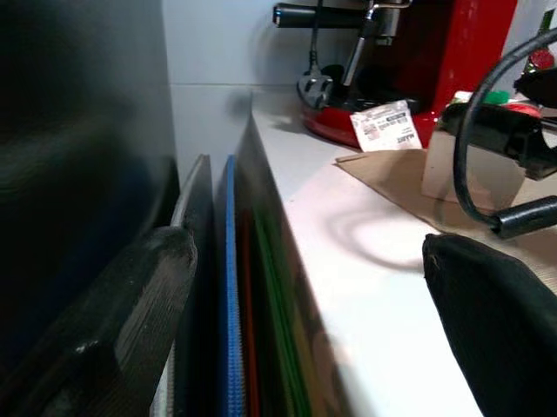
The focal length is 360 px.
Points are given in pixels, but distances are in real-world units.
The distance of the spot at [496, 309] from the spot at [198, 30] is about 593 mm.
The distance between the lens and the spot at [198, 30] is 549 mm.
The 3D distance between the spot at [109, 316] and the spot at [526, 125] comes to 231 mm.
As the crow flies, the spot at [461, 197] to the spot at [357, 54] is 297 mm.
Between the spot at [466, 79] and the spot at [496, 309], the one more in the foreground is the spot at [496, 309].
